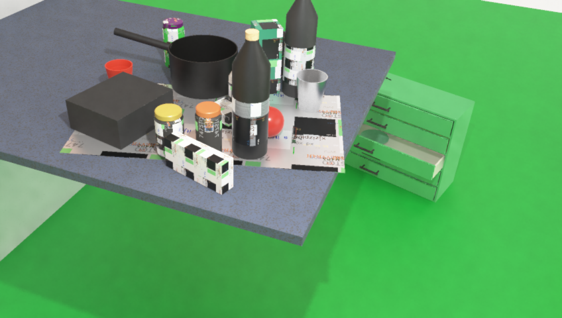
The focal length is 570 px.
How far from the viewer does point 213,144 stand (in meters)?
1.318

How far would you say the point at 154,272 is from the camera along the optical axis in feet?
7.608

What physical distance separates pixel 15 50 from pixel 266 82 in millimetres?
1003

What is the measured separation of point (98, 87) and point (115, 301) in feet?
3.416

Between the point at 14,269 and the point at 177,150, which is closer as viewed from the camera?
the point at 177,150

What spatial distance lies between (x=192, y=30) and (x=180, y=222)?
0.941 m

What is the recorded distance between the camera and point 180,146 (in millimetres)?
1269

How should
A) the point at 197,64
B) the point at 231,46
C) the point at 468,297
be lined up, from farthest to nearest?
1. the point at 468,297
2. the point at 231,46
3. the point at 197,64

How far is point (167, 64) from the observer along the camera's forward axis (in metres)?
1.761

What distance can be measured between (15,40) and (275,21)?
923 mm

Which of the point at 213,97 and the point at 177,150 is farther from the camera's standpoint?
the point at 213,97

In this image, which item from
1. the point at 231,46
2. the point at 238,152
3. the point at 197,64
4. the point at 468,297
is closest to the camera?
the point at 238,152

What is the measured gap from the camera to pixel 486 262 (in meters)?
2.465

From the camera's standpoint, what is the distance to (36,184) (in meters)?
2.428

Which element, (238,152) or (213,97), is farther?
(213,97)

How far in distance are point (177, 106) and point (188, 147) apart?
0.129 meters

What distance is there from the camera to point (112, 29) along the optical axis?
2006mm

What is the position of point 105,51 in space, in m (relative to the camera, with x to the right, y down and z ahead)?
(-0.575, -0.353, 1.853)

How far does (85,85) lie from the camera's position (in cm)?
165.0

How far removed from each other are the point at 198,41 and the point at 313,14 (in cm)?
38.8

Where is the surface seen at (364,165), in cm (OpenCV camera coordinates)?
(43.2, 3.3, 293.8)

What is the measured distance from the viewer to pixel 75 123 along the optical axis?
1431 millimetres

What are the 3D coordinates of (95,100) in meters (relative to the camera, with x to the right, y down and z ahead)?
(-0.462, -0.146, 1.411)
